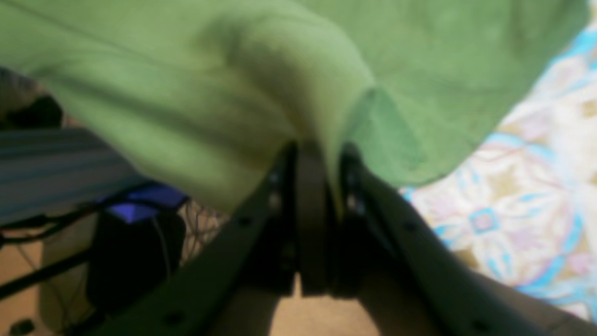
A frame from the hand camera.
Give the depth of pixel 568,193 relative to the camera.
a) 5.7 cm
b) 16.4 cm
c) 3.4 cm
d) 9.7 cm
b
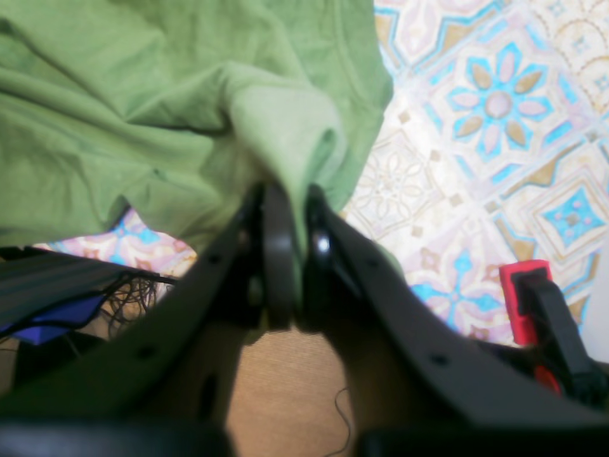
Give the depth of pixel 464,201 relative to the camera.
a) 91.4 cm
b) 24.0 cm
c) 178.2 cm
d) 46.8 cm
b
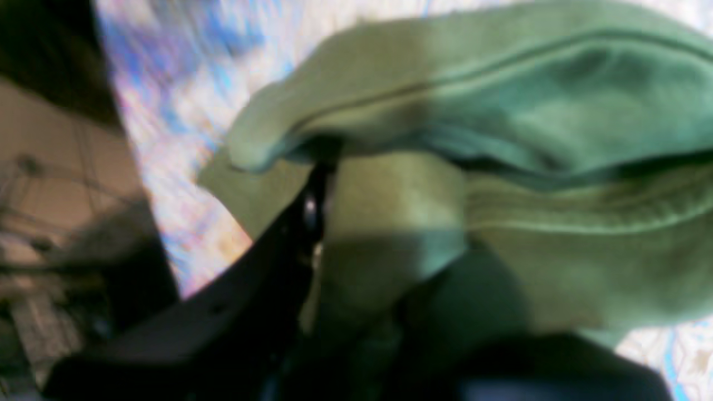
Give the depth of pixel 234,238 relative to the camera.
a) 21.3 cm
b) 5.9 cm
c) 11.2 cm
a
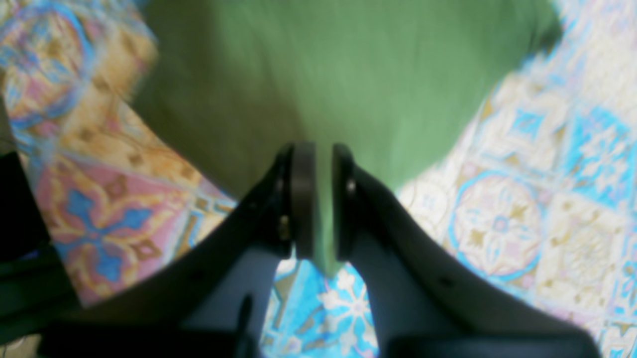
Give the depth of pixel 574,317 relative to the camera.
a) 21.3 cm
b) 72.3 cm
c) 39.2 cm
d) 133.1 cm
a
